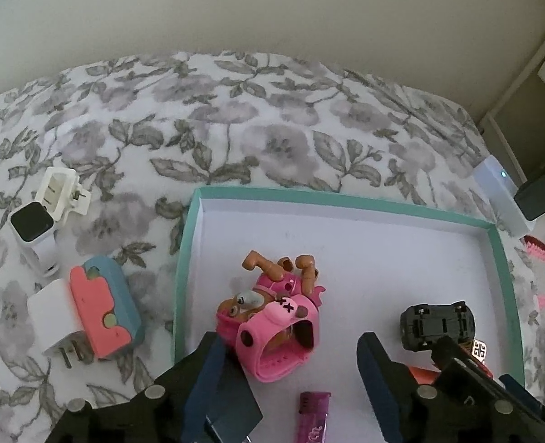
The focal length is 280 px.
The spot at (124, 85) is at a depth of 11.8 inches.
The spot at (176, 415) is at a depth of 2.5 inches.
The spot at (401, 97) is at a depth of 14.3 inches.
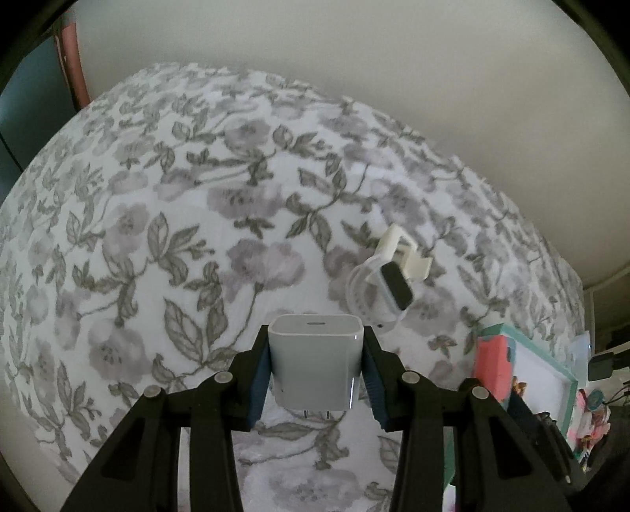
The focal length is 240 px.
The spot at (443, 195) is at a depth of 11.1 inches.
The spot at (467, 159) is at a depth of 13.8 inches.
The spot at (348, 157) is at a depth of 10.9 inches.
